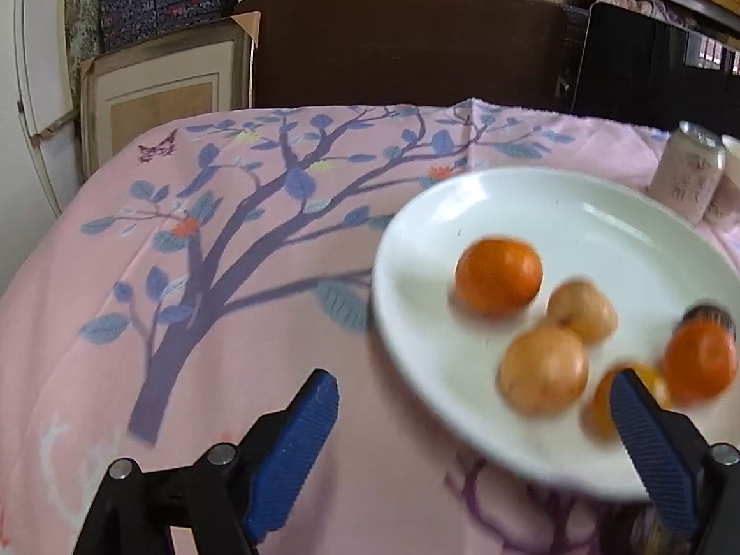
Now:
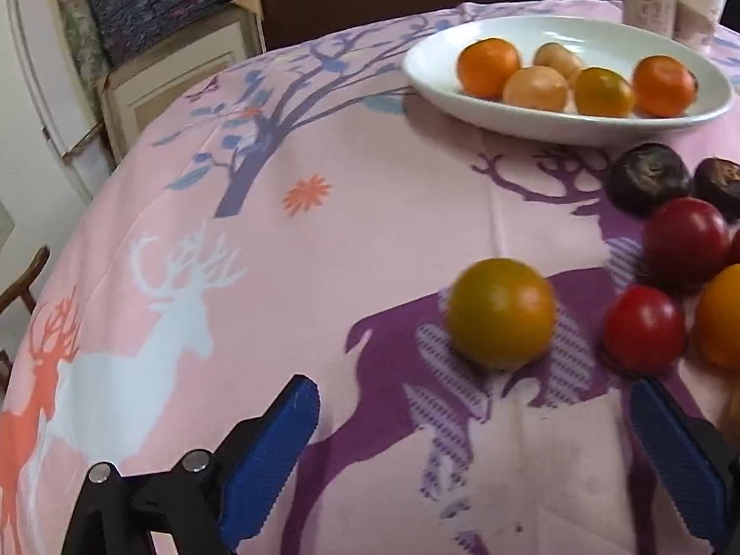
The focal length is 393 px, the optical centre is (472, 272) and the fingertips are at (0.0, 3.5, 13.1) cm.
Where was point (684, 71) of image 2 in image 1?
[729, 338]
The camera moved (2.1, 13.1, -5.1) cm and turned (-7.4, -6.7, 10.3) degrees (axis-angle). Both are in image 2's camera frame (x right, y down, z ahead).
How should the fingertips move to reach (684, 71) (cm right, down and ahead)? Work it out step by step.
Same point in image 1: (729, 338)
Lens distortion: too large to triangulate
Estimated depth ≈ 21.4 cm
Right of the camera ≈ 14.5 cm
Down from the camera ≈ -13.7 cm
From the fingertips = (right, down, depth) - fingertips = (14.5, -13.7, 21.4) - (0.0, 3.5, 13.1) = (14.5, -17.2, 8.3) cm
Between the fingers? no
